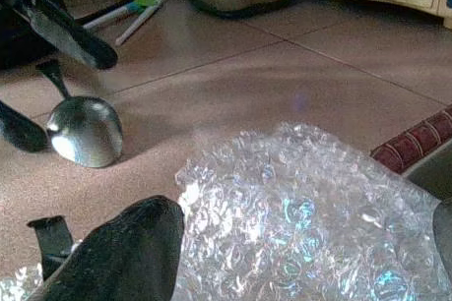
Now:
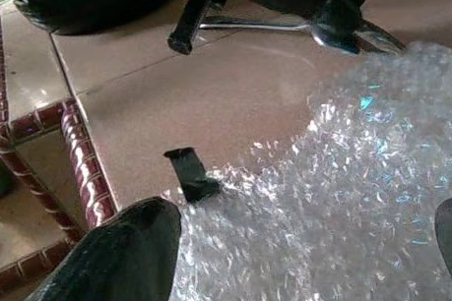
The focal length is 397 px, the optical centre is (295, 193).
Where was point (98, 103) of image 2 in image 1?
out of view
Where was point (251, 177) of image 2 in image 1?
hidden
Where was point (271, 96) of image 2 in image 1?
[148, 165]
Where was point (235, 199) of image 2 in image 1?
hidden
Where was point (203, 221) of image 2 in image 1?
out of view
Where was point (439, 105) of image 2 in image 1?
[298, 190]
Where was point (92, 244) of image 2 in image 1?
on the gripper
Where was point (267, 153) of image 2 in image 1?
hidden
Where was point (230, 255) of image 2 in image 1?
out of view
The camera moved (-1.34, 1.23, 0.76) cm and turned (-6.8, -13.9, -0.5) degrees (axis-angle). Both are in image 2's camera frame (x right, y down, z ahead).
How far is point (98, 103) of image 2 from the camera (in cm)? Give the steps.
In image 1: out of view, so can't triangulate
Depth by eye ≈ 27.7 cm
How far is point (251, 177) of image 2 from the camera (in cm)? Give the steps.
In image 1: hidden, so can't triangulate
Depth by eye ≈ 16.4 cm
